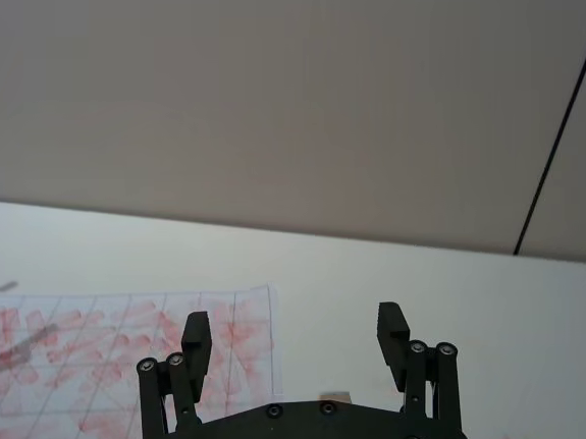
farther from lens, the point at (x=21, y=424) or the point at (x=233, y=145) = point at (x=233, y=145)
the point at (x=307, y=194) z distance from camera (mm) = 449
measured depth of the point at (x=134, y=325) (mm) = 341
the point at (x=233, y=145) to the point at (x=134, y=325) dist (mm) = 203
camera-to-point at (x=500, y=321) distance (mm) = 365
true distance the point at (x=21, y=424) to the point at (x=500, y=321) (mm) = 388
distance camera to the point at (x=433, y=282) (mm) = 402
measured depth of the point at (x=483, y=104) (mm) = 382
